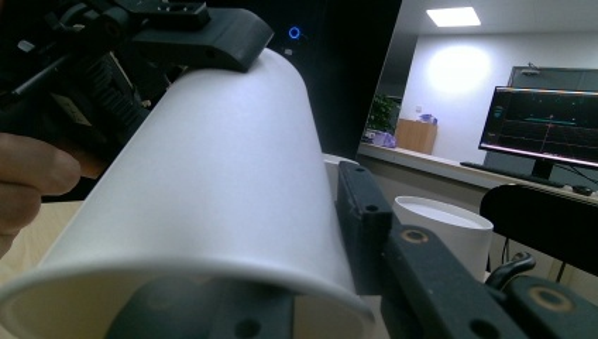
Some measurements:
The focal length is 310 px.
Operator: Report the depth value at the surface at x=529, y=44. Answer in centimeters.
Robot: 334.1 centimeters.
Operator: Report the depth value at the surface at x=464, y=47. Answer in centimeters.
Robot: 383.8 centimeters.
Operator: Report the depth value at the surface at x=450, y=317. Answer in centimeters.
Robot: 4.7 centimeters.
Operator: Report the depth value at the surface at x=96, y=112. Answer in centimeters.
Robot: 14.4 centimeters.
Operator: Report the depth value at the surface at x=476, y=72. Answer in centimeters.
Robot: 372.8 centimeters.
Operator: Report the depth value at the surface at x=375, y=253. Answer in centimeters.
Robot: 7.4 centimeters.
